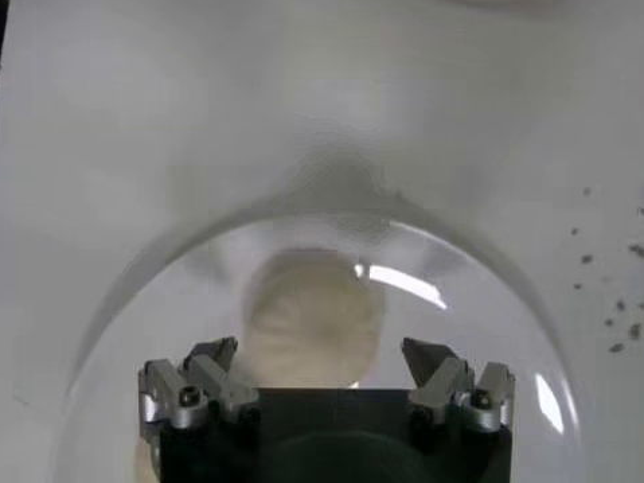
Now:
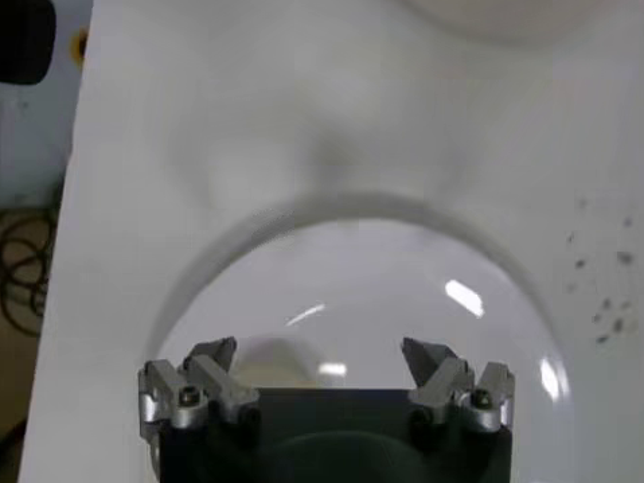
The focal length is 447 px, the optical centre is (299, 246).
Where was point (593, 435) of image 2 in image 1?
[609, 459]
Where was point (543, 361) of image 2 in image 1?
[546, 373]
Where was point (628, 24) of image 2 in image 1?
out of view
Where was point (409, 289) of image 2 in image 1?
[386, 293]
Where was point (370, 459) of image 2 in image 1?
on the gripper
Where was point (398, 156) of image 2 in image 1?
[371, 141]
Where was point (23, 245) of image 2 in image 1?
hidden
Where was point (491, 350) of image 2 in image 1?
[484, 362]
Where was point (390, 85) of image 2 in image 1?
[360, 61]
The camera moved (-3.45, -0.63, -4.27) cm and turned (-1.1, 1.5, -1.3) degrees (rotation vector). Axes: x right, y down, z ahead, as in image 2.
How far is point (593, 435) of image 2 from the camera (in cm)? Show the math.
Same point in image 1: (609, 459)
Lens distortion: small
With the camera's turn undone = (609, 459) rotated by (1.1, -1.5, 1.3) degrees = (585, 452)
Shift in y = 452 - 435 = 17 px
Pixels from centre = 452 - 246 = 206 px
Depth = (focal length × move down - pixels from centre × move ahead) / shift = (447 × (-0.63) - 206 × (-4.27)) / 17 = (-281.61 - (-879.62)) / 17 = 598.01 / 17 = 35.2 cm
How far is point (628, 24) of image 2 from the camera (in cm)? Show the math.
Same point in image 1: out of view, so can't triangulate
Depth ≈ 37.7 cm
